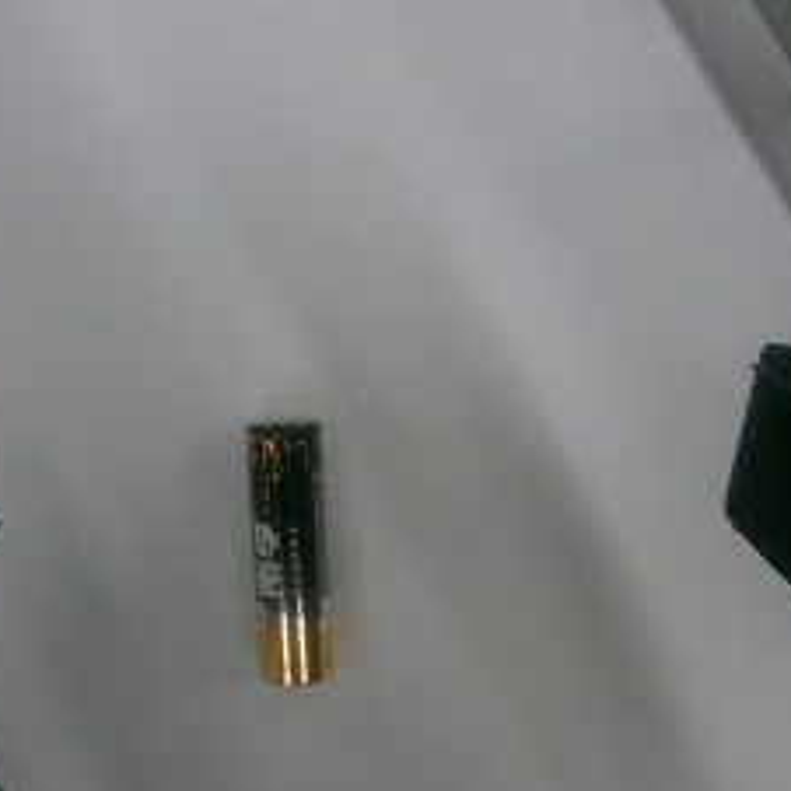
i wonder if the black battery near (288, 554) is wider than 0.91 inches No
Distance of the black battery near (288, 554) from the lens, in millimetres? About 139 millimetres from the camera.
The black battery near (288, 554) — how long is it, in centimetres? It comes to about 4.8 centimetres.
